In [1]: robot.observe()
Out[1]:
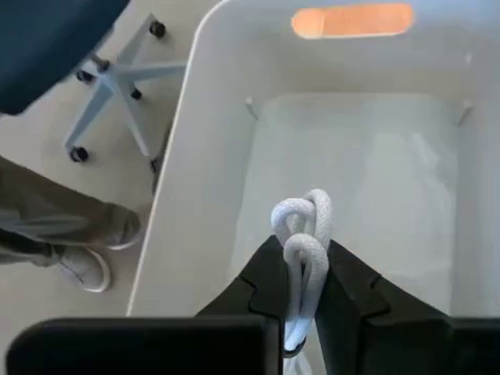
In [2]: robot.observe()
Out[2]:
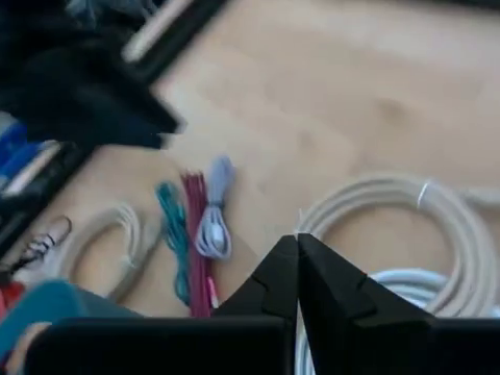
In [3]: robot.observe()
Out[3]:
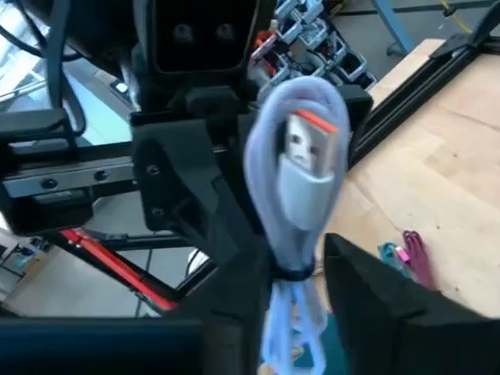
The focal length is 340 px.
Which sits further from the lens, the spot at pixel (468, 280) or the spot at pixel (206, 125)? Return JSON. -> {"value": "spot at pixel (468, 280)"}
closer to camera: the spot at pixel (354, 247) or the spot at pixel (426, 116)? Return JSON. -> {"value": "spot at pixel (354, 247)"}
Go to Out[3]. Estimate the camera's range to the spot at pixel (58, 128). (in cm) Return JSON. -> {"value_cm": 14.1}
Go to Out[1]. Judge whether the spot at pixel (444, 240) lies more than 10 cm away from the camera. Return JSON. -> {"value": true}
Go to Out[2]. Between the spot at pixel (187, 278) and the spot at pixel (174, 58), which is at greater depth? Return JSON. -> {"value": "spot at pixel (174, 58)"}
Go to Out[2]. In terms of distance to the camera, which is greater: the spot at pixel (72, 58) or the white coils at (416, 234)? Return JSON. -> {"value": "white coils at (416, 234)"}
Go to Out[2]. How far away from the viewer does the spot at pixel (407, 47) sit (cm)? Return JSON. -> {"value_cm": 32.5}
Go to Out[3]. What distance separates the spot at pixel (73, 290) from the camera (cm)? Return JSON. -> {"value_cm": 383.8}
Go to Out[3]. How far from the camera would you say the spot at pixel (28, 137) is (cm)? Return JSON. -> {"value_cm": 13.8}
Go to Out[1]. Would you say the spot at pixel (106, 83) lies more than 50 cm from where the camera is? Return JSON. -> {"value": true}
